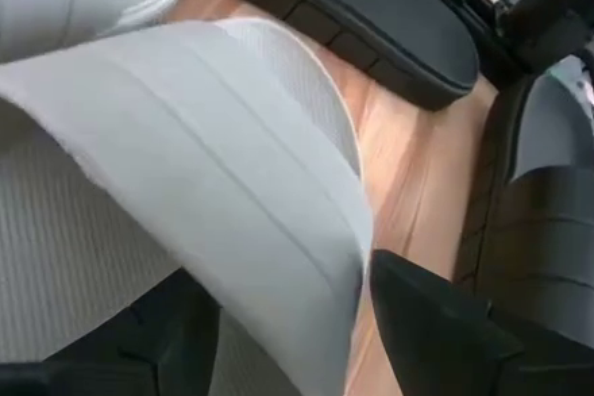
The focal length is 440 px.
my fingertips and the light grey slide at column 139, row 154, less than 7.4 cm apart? yes
